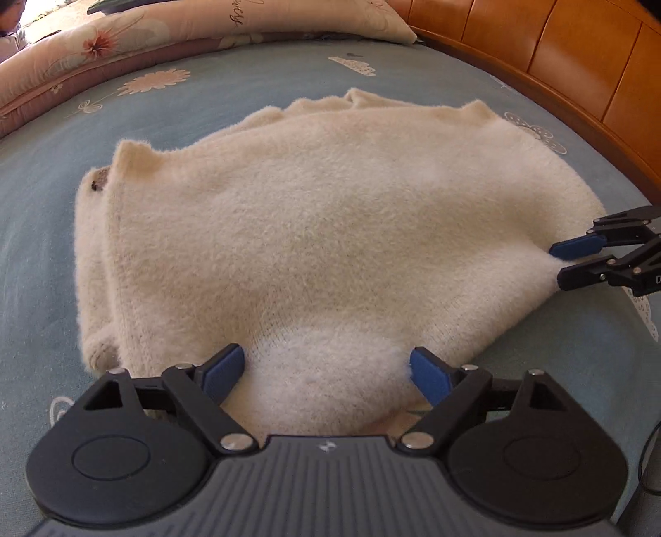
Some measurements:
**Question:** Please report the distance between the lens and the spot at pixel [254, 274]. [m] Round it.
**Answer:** 0.16 m

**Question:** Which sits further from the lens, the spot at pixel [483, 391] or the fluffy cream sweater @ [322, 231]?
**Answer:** the fluffy cream sweater @ [322, 231]

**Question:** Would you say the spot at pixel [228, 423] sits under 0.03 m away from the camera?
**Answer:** no

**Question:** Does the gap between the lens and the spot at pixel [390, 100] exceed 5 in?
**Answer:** yes

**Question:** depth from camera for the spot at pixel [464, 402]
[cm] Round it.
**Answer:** 7 cm

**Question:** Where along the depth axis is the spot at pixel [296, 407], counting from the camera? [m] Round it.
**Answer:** 0.13 m

